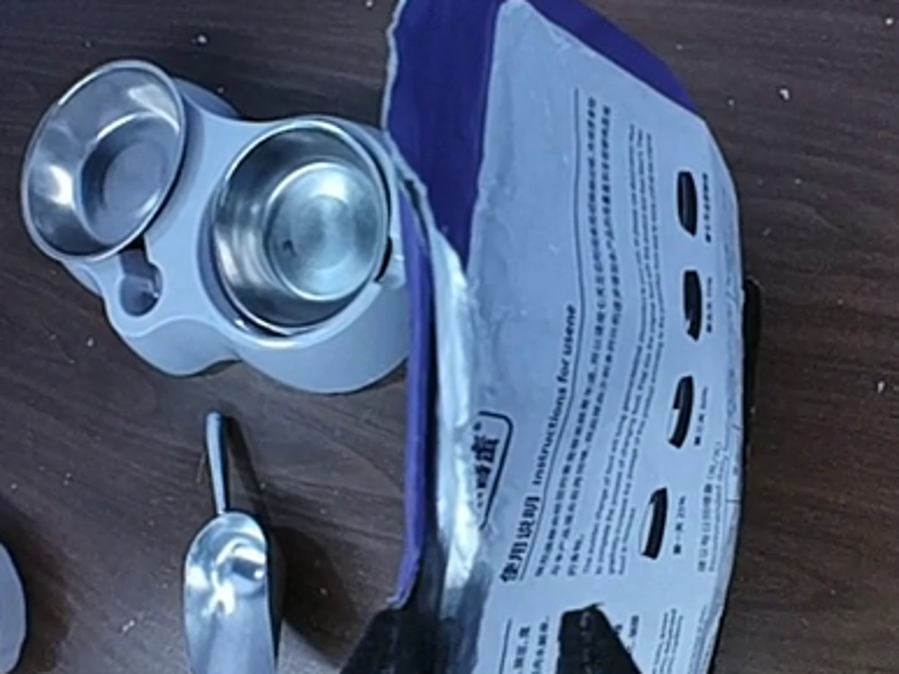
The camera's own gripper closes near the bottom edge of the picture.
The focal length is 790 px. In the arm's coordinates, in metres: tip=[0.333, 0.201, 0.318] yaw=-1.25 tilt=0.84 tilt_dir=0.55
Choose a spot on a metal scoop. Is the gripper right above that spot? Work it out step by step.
Metal scoop: at (228, 561)
Where the gripper would land: (488, 642)
Offset right in the image ≈ -0.213 m
Offset up in the image ≈ -0.004 m
Image right, in the arm's axes = (cos(yaw), sin(yaw)) = (cos(-1.25), sin(-1.25)) = (0.315, -0.949)
Image up, in the arm's axes = (-sin(yaw), cos(yaw)) = (0.949, 0.315)
Move = offset right * image right + offset up * image up = -0.213 * (0.315, -0.949) + (-0.004) * (0.949, 0.315) = (-0.071, 0.201) m
New position = tip + move = (0.333, 0.201) + (-0.071, 0.201) = (0.262, 0.402) m
Distance to move = sqrt((-0.071)^2 + 0.201^2) = 0.213 m
Lined up (within 0.02 m)? 0.213 >= 0.02, so no
